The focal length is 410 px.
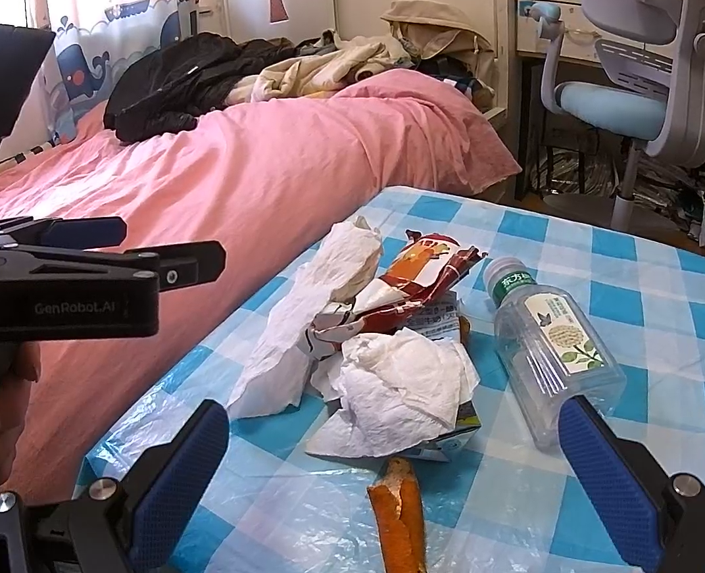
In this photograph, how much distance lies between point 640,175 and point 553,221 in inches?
47.01

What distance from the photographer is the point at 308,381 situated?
29.3cm

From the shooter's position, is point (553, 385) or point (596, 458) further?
point (553, 385)

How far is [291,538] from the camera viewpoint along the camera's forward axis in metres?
0.195

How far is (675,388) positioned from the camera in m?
0.232

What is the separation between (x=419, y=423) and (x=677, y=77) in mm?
679

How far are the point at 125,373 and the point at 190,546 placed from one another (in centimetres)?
17.0

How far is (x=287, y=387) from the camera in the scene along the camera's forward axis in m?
0.265

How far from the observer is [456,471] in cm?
22.2

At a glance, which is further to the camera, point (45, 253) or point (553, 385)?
point (553, 385)

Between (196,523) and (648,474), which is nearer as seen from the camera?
(648,474)

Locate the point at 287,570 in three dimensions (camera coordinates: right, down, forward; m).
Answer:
(-0.039, 0.152, 0.179)

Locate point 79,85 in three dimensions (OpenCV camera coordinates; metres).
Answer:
(-1.003, -0.712, 1.077)

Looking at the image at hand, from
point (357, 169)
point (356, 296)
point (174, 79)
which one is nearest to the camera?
point (356, 296)

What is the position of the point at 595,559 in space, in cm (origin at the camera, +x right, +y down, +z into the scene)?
(12.9, 15.1, 15.4)

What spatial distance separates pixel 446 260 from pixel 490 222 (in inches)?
8.10

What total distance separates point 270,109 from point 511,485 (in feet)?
2.603

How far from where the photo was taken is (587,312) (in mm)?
317

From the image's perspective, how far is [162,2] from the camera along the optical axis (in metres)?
1.154

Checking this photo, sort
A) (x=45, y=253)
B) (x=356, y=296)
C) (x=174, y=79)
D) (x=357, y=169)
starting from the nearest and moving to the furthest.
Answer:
(x=45, y=253)
(x=356, y=296)
(x=357, y=169)
(x=174, y=79)

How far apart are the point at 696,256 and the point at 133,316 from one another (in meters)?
0.533

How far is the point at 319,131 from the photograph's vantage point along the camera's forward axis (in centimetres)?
62.4

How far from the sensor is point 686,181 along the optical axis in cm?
112.0
